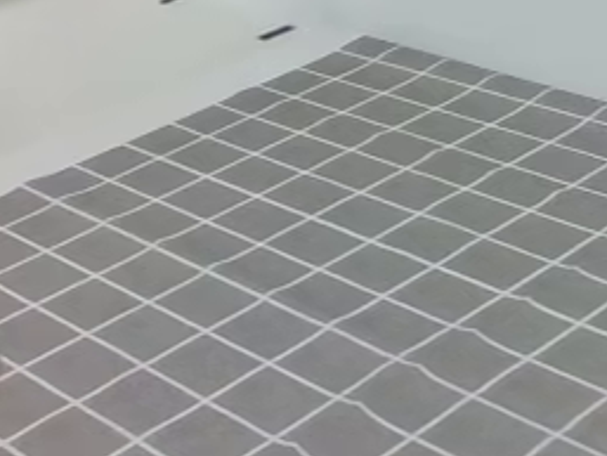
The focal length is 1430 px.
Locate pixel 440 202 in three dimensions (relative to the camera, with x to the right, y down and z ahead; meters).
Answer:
(0.077, -0.015, 0.802)

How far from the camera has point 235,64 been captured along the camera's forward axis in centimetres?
104.5

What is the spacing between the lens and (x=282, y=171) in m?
0.858

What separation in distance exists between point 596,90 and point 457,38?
0.401 feet

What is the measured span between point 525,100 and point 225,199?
8.61 inches

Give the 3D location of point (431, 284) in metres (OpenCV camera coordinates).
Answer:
(0.064, 0.029, 0.720)

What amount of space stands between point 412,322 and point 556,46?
1.000ft

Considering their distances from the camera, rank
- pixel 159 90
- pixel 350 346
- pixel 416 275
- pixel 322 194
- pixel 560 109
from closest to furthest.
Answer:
pixel 350 346 → pixel 416 275 → pixel 322 194 → pixel 560 109 → pixel 159 90

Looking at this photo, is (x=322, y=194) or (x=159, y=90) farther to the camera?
(x=159, y=90)

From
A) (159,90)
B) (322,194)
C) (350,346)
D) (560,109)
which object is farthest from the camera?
(159,90)

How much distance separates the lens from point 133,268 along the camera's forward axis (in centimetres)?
76.6

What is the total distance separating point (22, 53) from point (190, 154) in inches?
11.25

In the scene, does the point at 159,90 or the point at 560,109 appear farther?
the point at 159,90

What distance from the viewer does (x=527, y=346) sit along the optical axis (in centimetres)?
66.1

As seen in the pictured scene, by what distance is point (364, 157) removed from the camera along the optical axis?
2.848ft

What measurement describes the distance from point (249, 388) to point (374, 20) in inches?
18.19

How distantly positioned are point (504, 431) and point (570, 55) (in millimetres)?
380

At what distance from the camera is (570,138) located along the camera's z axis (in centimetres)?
86.1

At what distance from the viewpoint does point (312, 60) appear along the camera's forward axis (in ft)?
3.377

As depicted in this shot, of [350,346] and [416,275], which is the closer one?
[350,346]

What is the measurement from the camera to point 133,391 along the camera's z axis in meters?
0.661

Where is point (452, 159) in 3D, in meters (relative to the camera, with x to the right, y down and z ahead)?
(0.089, -0.041, 0.853)

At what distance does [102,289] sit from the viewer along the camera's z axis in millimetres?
750
